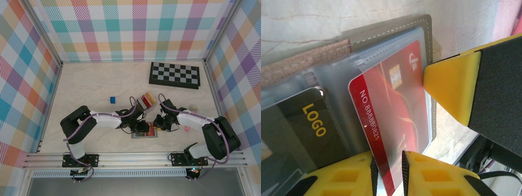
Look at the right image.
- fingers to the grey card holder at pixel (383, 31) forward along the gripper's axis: 20 mm
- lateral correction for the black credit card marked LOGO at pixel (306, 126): left
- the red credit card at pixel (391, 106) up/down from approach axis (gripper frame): up by 31 mm
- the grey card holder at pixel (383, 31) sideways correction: left by 4 mm
